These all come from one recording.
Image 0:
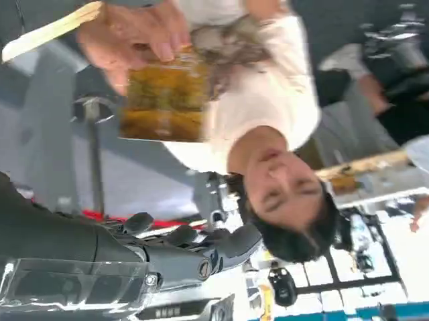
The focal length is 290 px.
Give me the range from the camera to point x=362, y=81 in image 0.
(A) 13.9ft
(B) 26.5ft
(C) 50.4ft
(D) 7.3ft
(D) 7.3ft
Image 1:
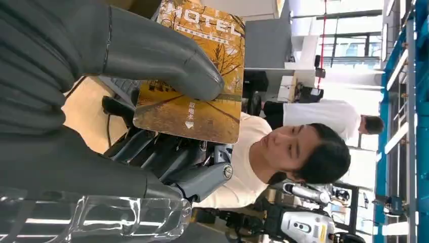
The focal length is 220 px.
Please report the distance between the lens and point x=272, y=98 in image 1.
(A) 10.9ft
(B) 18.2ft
(A) 10.9ft
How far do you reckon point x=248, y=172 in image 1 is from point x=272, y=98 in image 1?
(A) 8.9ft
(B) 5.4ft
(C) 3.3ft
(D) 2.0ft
(A) 8.9ft
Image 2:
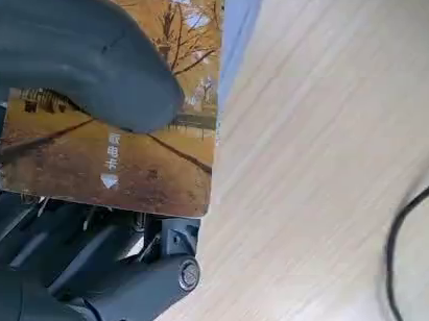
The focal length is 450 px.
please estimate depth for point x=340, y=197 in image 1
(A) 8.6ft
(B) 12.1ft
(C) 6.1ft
(B) 12.1ft
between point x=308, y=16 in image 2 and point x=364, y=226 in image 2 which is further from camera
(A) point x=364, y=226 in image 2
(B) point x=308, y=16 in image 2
(A) point x=364, y=226 in image 2
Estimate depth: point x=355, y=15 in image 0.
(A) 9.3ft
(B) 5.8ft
(B) 5.8ft
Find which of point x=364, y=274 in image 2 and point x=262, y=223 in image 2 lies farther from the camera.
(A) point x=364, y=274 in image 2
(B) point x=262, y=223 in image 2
(A) point x=364, y=274 in image 2
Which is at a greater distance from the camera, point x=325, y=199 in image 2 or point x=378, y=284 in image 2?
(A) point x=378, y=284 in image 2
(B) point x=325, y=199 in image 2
(A) point x=378, y=284 in image 2
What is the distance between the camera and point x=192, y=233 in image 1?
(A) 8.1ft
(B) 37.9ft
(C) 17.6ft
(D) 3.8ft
(A) 8.1ft
